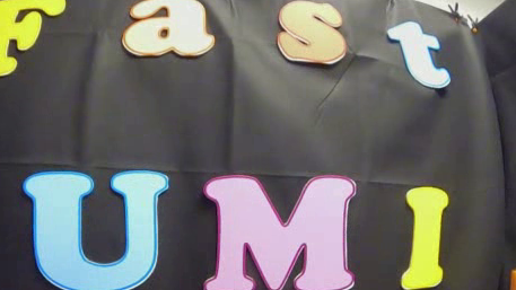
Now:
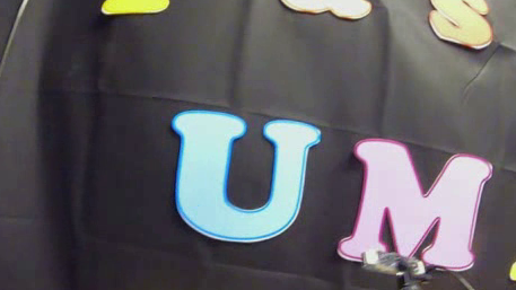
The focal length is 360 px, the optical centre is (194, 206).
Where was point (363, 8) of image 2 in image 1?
[206, 43]
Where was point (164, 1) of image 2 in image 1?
[12, 63]
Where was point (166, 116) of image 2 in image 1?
[17, 181]
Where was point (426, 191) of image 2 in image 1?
[285, 220]
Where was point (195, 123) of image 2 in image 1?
[45, 185]
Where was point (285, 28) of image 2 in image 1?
[127, 76]
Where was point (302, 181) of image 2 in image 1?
[155, 228]
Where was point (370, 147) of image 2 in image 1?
[220, 185]
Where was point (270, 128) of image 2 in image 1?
[117, 180]
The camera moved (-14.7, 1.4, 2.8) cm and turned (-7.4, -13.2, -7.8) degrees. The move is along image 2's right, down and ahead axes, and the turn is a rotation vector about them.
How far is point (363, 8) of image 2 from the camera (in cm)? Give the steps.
In image 1: (206, 43)
Lens distortion: too large to triangulate
Depth by eye ≈ 73.9 cm
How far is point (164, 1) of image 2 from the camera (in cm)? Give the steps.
In image 1: (12, 63)
Lens distortion: too large to triangulate
Depth by eye ≈ 81.0 cm
